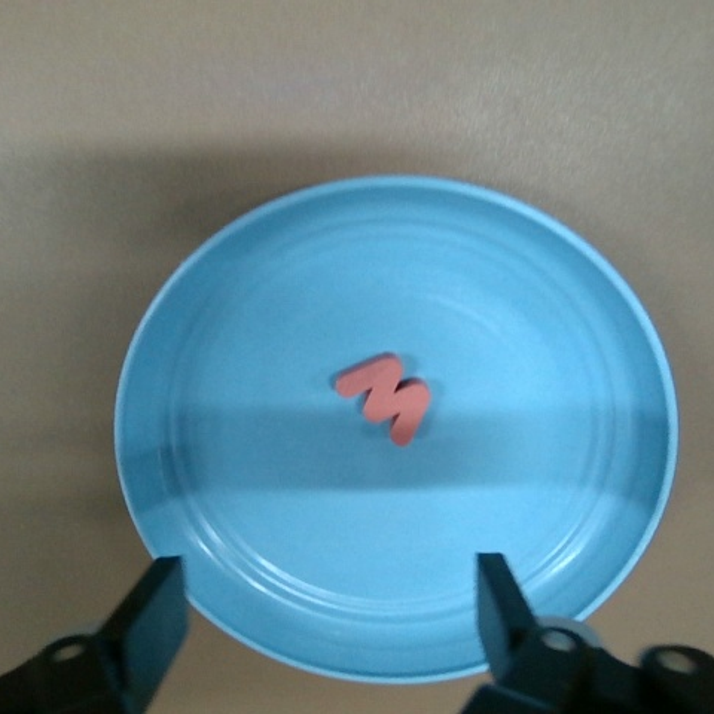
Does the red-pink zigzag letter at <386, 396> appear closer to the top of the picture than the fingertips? Yes.
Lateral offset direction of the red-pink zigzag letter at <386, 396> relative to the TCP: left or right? My answer: right.
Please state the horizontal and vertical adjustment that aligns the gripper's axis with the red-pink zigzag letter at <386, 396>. Go 0.017 meters right and 0.040 meters up.
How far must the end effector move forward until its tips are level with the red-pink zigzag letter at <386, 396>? 0.053 meters from the fingertips.
